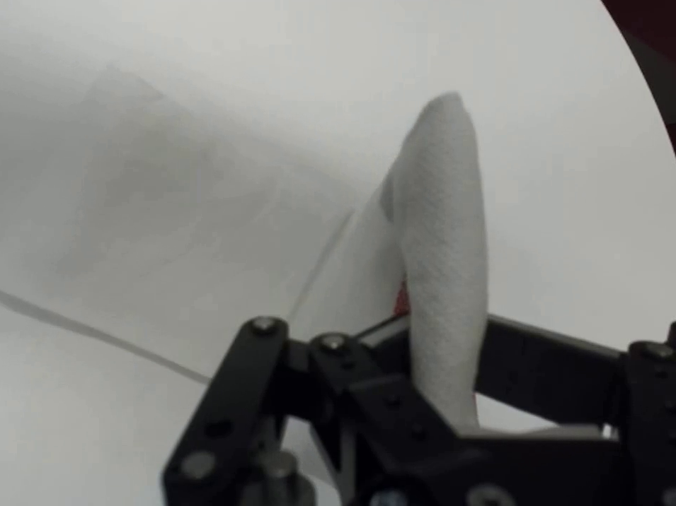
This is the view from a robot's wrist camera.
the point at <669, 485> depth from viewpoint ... 2.9 inches
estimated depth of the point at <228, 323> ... 13.4 inches
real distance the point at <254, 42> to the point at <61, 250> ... 7.0 inches
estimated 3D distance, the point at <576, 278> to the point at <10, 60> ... 17.0 inches
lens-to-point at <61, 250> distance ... 12.3 inches
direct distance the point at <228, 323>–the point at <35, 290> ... 4.4 inches
